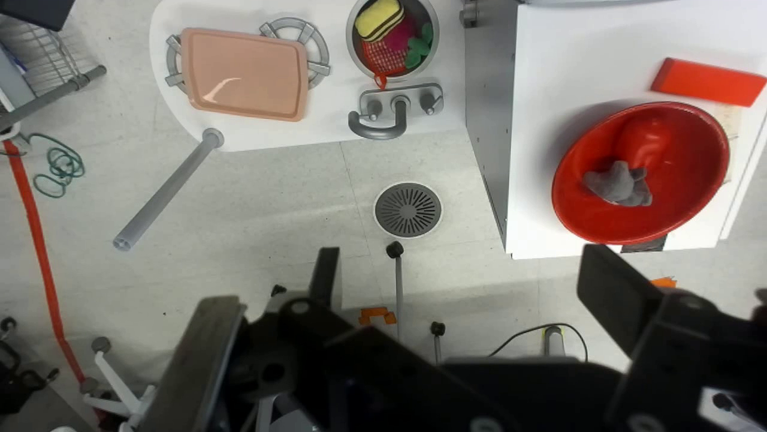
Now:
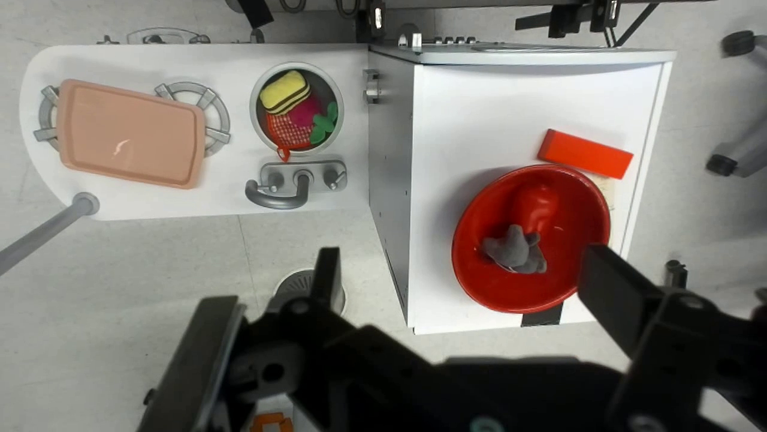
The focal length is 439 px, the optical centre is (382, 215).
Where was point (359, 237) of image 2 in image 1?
[454, 151]
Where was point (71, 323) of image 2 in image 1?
[208, 232]
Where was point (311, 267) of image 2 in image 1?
[408, 181]
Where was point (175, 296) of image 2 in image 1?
[288, 208]
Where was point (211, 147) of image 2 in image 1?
[313, 80]
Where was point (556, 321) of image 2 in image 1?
[659, 248]
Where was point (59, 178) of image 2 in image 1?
[189, 117]
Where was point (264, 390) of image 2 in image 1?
on the gripper
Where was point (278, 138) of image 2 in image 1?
[374, 65]
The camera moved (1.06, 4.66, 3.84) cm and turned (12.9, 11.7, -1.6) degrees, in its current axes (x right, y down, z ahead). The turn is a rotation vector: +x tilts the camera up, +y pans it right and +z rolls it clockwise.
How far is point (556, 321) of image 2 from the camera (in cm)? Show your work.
In image 1: (659, 248)
Lens distortion: small
Corrected for the turn = (659, 248) rotated by (-12.9, -11.7, 1.6) degrees = (553, 349)
Shift in y = 349 - 321 = 28 px
Pixels from centre = 349 - 215 = 134 px
Depth = (focal length * move down - pixels from centre * move ahead) / shift = (439 * 4.66 - 134 * 3.84) / 28 = (2045.74 - 514.56) / 28 = 1531.18 / 28 = 54.7 cm
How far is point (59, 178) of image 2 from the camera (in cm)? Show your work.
In image 1: (189, 117)
Lens distortion: small
Corrected for the turn = (189, 117) rotated by (-12.9, -11.7, 1.6) degrees = (79, 205)
Shift in y = 205 - 178 = 27 px
Pixels from centre = 205 - 215 = -10 px
Depth = (focal length * move down - pixels from centre * move ahead) / shift = (439 * 4.66 - (-10) * 3.84) / 27 = (2045.74 - (-38.4)) / 27 = 2084.14 / 27 = 77.2 cm
